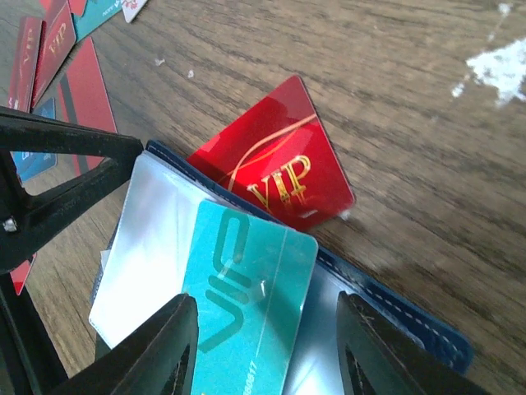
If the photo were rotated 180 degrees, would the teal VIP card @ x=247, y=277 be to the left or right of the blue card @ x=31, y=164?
left
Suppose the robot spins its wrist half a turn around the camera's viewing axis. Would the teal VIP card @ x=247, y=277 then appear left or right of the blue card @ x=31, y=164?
left
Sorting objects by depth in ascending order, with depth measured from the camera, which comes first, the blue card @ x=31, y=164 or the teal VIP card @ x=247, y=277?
the teal VIP card
